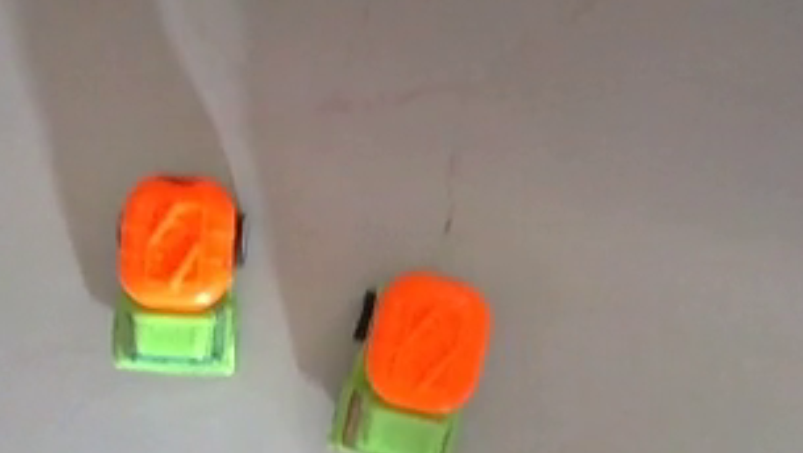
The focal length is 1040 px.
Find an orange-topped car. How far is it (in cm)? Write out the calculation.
Pixel: (425, 330)
Endpoints: (360, 357), (475, 386)
Size in the image = √((475 - 360)² + (386 - 357)²) = 119 px
Actual size ≈ 2.6 cm
Distance = focal length · actual size / size in the image = 1040 · 2.6 / 119 = 22.7 cm
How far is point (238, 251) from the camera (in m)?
0.256
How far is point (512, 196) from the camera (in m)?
0.262
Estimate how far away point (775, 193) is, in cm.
26.2
